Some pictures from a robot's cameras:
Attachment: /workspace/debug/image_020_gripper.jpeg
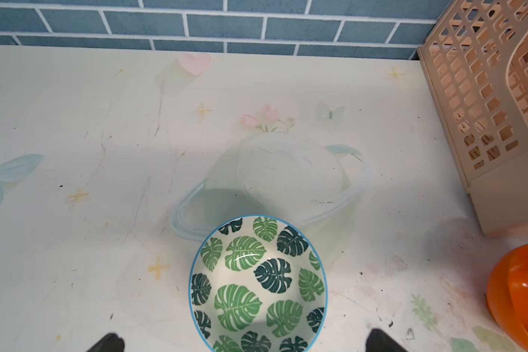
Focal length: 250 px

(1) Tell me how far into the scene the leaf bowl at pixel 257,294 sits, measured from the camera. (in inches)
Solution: 10.3 inches
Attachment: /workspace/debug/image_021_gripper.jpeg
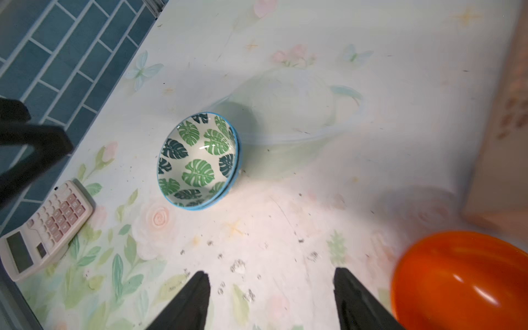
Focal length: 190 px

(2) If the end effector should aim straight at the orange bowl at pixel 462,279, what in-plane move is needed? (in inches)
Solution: 7.6 inches right; 3.3 inches down
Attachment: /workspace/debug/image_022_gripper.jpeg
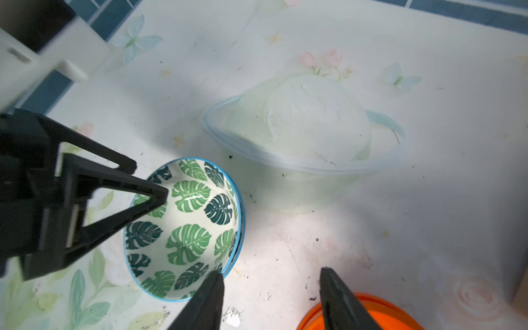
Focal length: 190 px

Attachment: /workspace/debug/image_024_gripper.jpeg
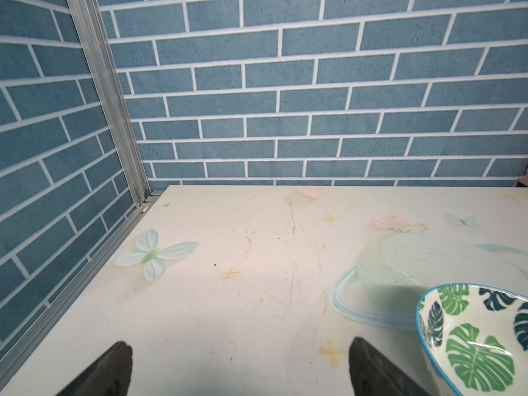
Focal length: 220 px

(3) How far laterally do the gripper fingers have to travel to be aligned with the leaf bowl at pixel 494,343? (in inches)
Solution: 8.7 inches right
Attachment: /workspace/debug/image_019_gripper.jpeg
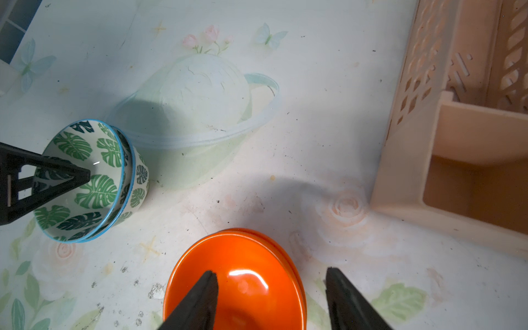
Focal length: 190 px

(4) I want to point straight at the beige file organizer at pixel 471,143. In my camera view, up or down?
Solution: up
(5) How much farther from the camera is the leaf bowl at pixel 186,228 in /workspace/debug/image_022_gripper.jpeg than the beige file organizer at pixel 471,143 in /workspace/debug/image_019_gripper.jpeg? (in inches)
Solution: 3.1 inches
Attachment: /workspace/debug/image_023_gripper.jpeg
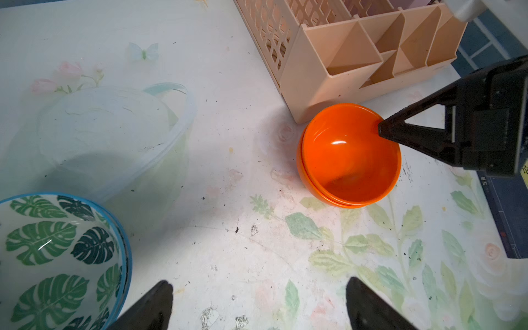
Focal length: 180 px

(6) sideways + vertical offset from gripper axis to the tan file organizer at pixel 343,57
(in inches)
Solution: 4.3 inches right; 4.2 inches up
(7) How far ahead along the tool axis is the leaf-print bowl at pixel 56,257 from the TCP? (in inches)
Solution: 2.3 inches
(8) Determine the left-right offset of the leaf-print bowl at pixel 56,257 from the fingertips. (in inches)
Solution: 7.5 inches left
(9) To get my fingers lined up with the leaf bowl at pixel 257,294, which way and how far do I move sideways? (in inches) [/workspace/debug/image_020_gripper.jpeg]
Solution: 0.5 inches right
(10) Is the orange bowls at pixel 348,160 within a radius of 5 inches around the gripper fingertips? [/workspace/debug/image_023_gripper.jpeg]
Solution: nope
